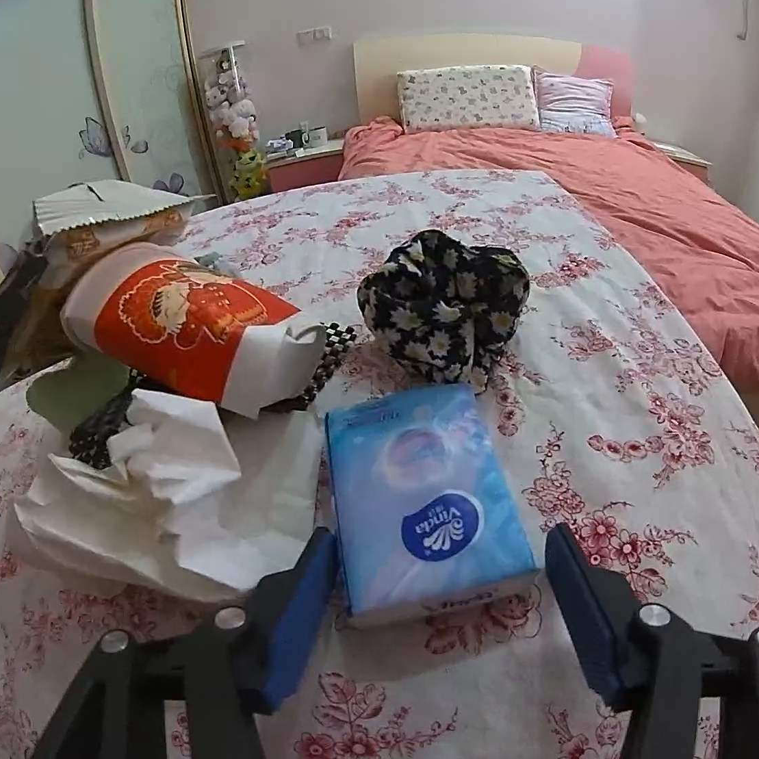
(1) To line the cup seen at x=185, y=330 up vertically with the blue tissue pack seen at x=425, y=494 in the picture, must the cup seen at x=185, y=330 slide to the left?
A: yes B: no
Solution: B: no
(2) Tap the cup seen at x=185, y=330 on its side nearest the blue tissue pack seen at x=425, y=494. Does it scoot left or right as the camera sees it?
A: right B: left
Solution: B: left
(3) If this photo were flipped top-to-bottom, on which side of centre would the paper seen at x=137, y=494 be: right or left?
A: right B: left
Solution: B: left
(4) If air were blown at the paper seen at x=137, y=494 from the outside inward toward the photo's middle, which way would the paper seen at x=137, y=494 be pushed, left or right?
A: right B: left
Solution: A: right
